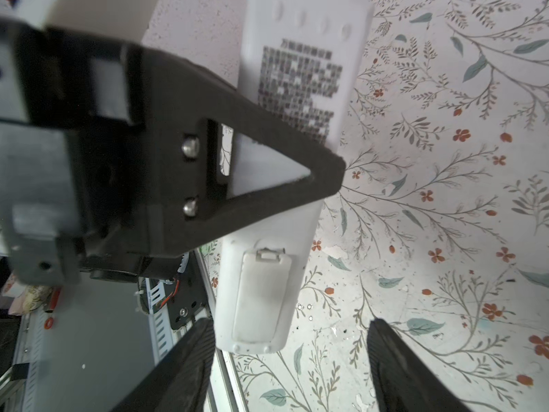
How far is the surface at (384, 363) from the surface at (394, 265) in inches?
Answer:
Roughly 7.4 inches
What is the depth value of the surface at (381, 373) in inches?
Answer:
Roughly 3.2 inches
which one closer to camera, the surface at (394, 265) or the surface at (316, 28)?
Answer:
The surface at (316, 28)
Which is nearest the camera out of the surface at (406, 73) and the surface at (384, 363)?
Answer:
The surface at (384, 363)
